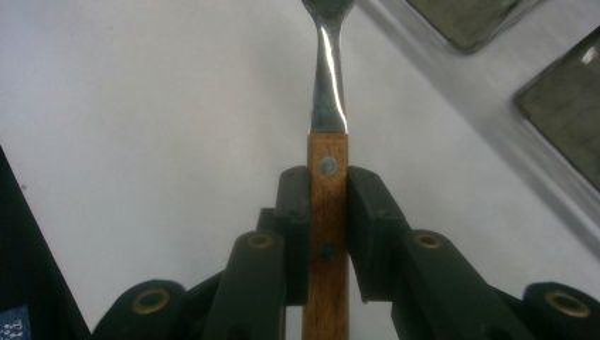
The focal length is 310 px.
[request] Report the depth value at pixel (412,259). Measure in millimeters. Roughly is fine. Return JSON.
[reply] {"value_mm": 61}
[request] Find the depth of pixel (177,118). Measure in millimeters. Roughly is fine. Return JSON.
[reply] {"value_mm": 177}
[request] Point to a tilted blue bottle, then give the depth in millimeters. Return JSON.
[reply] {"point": null, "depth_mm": null}
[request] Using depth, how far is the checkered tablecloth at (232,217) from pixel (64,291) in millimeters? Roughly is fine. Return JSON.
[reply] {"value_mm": null}
